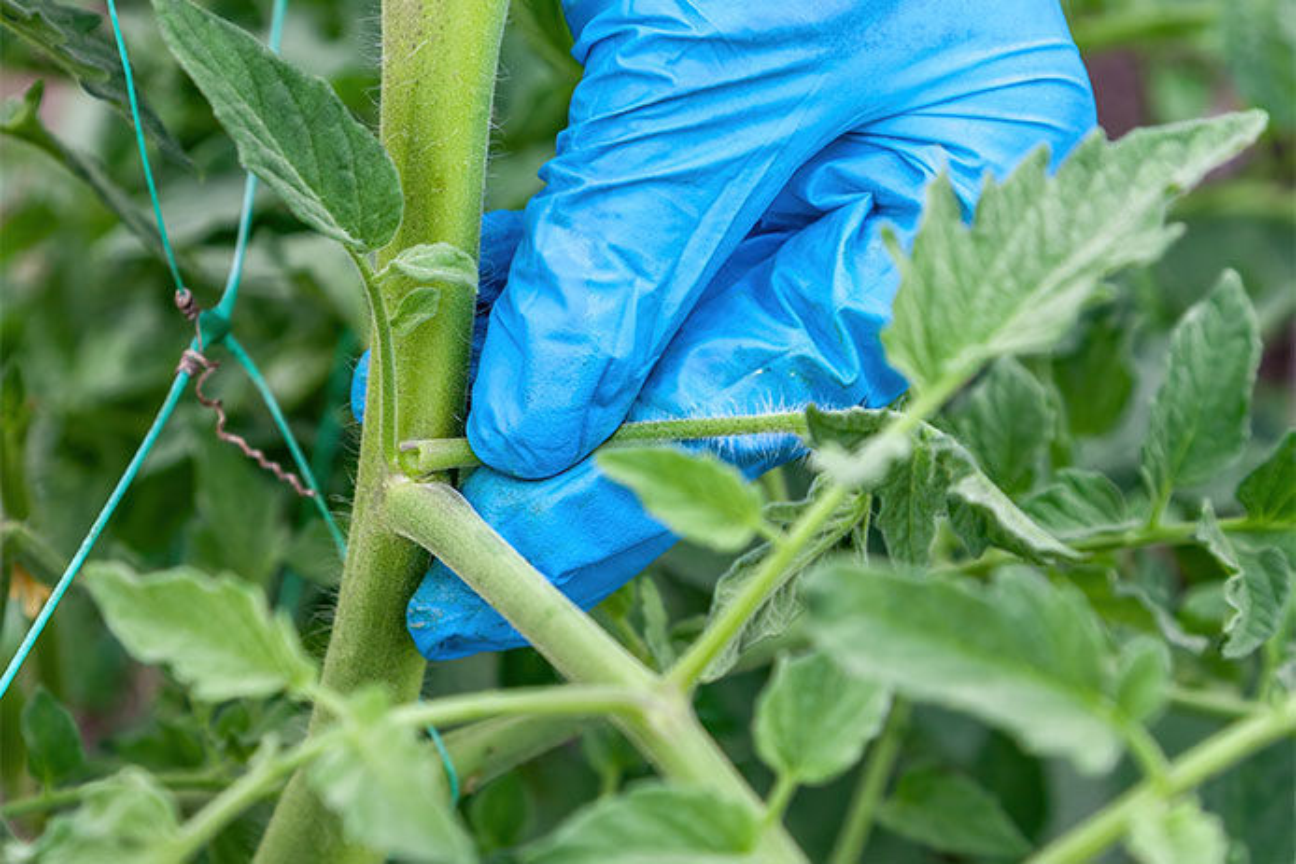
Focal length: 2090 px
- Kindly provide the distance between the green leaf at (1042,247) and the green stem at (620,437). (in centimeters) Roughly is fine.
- Close to 9 centimeters.
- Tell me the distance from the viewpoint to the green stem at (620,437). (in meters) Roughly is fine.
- Estimated at 0.32 meters.
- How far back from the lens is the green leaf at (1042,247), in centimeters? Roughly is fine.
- I'd say 25 centimeters.
